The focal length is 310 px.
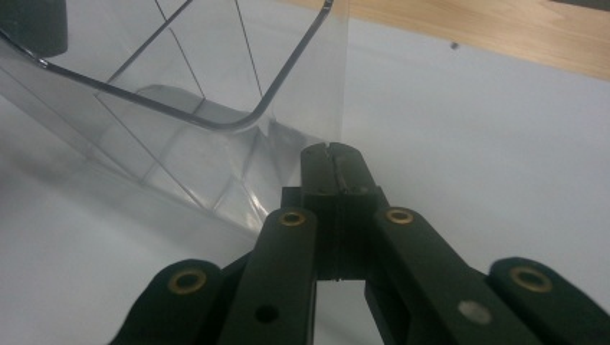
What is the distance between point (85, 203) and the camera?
15.4 cm

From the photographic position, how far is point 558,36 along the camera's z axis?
8.55 inches

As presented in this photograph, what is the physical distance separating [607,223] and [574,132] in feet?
0.156

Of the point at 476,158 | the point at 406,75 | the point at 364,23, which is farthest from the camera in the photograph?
the point at 364,23

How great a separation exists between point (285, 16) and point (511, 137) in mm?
160

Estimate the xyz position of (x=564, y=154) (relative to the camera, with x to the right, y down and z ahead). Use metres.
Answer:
(0.125, -0.009, 0.149)

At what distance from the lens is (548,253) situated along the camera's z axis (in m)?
0.127

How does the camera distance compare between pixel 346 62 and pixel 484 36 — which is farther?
pixel 484 36

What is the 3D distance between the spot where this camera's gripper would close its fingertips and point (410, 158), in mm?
61

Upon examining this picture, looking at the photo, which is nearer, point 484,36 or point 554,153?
point 554,153

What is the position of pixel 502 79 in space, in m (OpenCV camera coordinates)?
(0.111, -0.052, 0.175)

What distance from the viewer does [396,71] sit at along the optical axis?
0.183 m

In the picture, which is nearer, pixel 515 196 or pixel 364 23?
pixel 515 196

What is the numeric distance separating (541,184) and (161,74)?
21.8 centimetres

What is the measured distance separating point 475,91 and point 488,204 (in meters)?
0.069

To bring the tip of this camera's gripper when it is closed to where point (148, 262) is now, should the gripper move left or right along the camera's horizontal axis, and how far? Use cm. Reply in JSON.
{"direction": "left", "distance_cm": 7.7}

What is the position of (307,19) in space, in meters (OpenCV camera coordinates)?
(0.002, -0.105, 0.214)

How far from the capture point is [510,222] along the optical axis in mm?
135

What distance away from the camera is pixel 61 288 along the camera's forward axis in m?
0.134

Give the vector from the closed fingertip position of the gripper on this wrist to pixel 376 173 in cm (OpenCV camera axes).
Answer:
(2.6, -0.6, 3.8)

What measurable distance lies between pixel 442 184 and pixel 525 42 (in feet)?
0.492

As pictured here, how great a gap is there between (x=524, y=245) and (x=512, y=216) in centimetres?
1.3

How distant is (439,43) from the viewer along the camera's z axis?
192 mm

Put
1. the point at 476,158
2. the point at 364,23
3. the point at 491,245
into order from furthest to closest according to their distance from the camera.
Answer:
the point at 364,23 → the point at 476,158 → the point at 491,245

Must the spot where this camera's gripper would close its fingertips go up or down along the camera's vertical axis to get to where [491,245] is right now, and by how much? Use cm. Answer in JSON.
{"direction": "down", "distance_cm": 2.4}

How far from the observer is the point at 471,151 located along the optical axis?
0.153 metres

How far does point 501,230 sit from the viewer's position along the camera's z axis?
0.437ft
